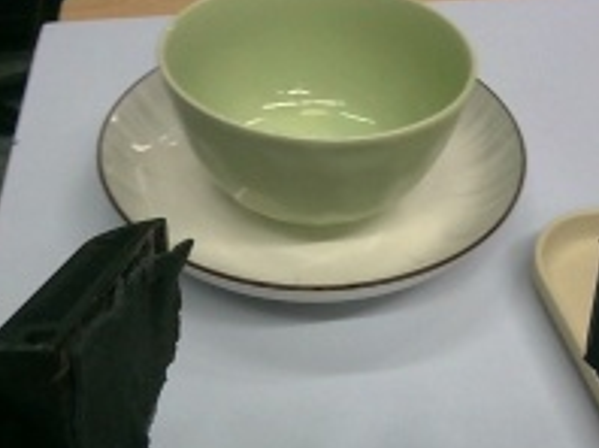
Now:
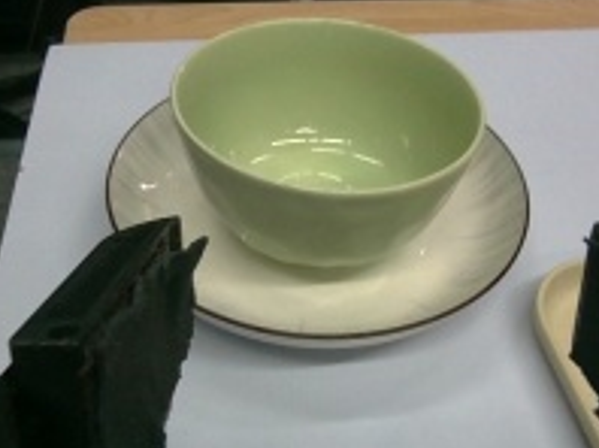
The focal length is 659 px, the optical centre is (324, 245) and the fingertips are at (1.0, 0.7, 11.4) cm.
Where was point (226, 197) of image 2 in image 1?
[218, 155]
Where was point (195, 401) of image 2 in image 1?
[195, 359]
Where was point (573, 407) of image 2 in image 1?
[585, 380]
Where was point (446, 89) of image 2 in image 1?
[436, 41]
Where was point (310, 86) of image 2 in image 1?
[300, 46]
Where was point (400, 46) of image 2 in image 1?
[389, 1]
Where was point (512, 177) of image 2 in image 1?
[509, 131]
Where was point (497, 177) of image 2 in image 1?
[494, 132]
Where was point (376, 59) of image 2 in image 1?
[365, 15]
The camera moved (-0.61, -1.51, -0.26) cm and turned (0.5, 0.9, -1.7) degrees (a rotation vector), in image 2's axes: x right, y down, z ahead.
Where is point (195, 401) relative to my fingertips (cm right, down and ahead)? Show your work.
Same point in image 1: (195, 359)
Lens distortion: small
With the camera's turn undone = (195, 359) rotated by (-0.5, -0.9, 1.7) degrees = (181, 361)
Disparity in y = 361 - 401 = -40 px
Pixels from centre = 361 - 245 = 116 px
Depth = (focal length × move down - pixels from centre × move ahead) / disparity = (659 × (-1.51) - 116 × (-0.26)) / (-40) = (-995.09 - (-30.16)) / (-40) = -964.93 / (-40) = 24.1 cm
Right of the camera = (x - centre x) × depth / focal length = (195 - 324) × 24.1 / 659 = -4.7 cm
Down from the camera = (y - centre y) × depth / focal length = (401 - 245) × 24.1 / 659 = 5.7 cm
Offset = (right, down, depth) - fingertips = (-4.7, 5.7, 24.1) - (1.0, 0.7, 11.4) = (-5.7, 5.0, 12.7) cm
If I closed now, would that point be between the fingertips? no
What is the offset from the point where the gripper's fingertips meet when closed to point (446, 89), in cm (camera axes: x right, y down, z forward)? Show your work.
Same point in image 1: (436, 41)
Lens distortion: small
With the camera's turn undone = (436, 41) rotated by (-0.5, -0.9, 1.7) degrees = (431, 51)
Disparity in y = 51 - 89 = -38 px
Pixels from centre = 51 - 245 = -194 px
Depth = (focal length × move down - pixels from centre × move ahead) / disparity = (659 × (-1.51) - (-194) × (-0.26)) / (-38) = (-995.09 - 50.44) / (-38) = -1045.53 / (-38) = 27.5 cm
Right of the camera = (x - centre x) × depth / focal length = (446 - 324) × 27.5 / 659 = 5.1 cm
Down from the camera = (y - centre y) × depth / focal length = (89 - 245) × 27.5 / 659 = -6.5 cm
Offset = (right, down, depth) - fingertips = (5.1, -6.5, 27.5) - (1.0, 0.7, 11.4) = (4.1, -7.2, 16.1) cm
If I closed now, would that point be between the fingertips? no
